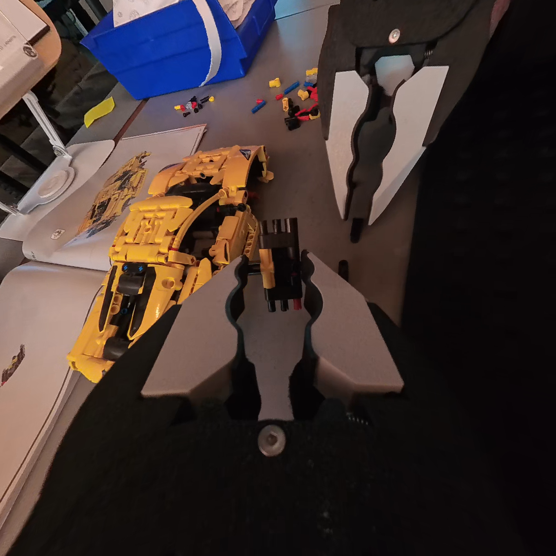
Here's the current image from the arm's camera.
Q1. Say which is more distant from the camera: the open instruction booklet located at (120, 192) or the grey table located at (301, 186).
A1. open instruction booklet

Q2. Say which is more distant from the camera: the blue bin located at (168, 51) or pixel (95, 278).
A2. blue bin located at (168, 51)

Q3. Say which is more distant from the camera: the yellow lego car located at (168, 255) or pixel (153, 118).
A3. pixel (153, 118)

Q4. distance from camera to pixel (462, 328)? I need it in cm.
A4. 13.7

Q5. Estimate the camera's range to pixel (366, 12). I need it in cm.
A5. 13.7

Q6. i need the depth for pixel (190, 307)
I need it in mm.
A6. 91

